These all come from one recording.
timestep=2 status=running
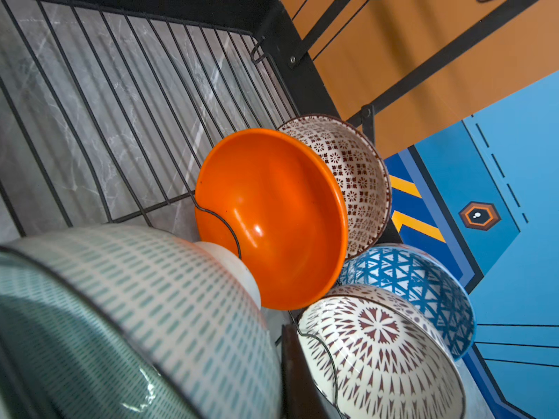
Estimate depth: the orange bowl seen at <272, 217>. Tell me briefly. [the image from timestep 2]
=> Its depth is about 17.3 centimetres.
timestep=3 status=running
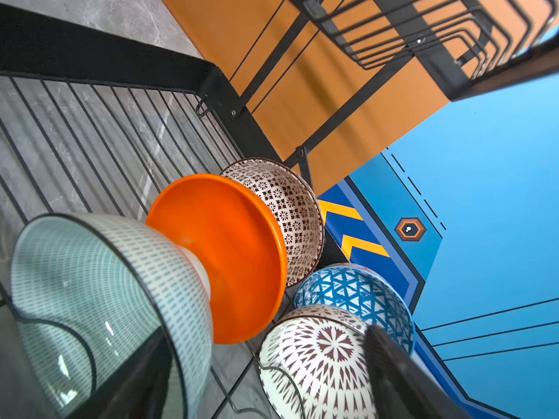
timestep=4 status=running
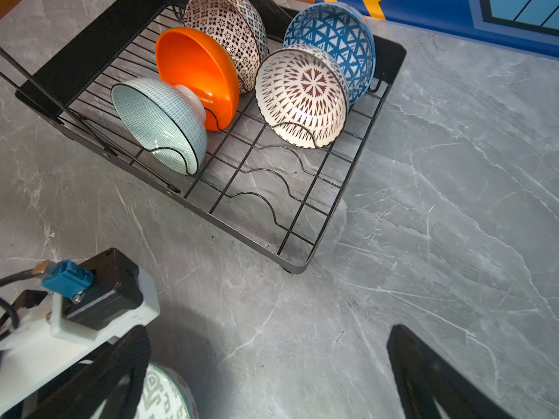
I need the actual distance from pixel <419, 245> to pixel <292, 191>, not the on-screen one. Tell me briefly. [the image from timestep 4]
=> approx 15.9 centimetres
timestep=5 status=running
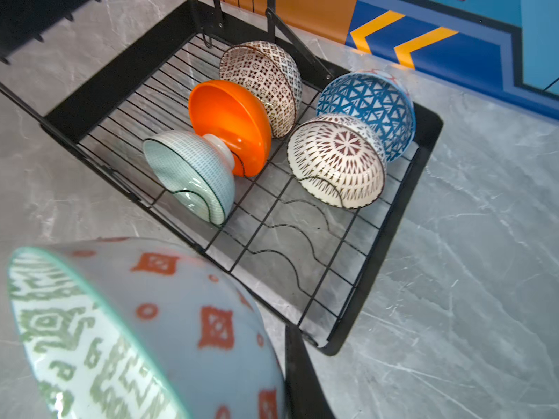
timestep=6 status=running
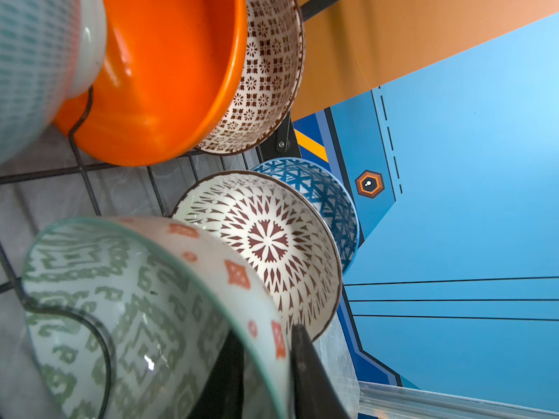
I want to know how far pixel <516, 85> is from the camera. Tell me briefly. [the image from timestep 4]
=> Roughly 34.9 centimetres from the viewpoint.
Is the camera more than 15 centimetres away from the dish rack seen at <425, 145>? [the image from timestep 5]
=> Yes
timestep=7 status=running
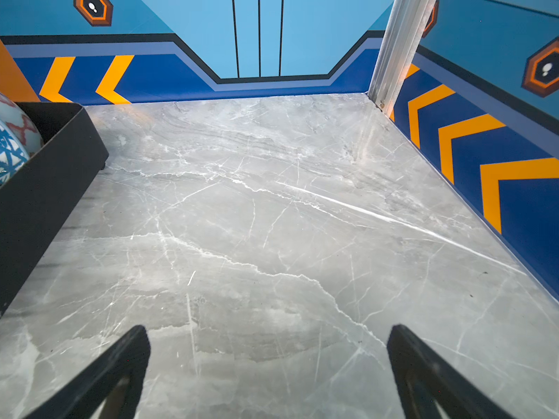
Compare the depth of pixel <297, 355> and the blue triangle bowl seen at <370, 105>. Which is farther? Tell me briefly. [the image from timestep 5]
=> Farther: the blue triangle bowl seen at <370, 105>
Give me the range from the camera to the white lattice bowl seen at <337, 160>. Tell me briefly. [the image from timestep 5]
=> Close to 30.5 centimetres.
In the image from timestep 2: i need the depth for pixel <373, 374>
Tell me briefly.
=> About 20.9 centimetres from the camera.
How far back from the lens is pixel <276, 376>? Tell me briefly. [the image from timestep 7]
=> Roughly 15.1 centimetres from the viewpoint.
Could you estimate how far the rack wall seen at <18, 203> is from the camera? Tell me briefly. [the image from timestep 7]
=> The depth is 15.5 centimetres.
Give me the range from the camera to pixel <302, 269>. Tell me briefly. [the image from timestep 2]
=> The depth is 16.0 centimetres.
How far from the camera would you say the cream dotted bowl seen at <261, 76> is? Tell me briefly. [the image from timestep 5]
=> The depth is 25.9 centimetres.
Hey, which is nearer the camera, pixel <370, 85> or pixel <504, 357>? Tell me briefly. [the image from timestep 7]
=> Pixel <504, 357> is closer.
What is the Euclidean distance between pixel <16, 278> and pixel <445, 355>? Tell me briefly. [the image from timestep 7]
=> Roughly 30.5 centimetres in a straight line.
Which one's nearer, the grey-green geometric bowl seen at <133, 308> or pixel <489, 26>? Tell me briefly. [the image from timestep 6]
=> The grey-green geometric bowl seen at <133, 308> is nearer.
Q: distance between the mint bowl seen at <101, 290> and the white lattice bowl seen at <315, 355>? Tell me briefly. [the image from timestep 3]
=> approx 19.0 centimetres
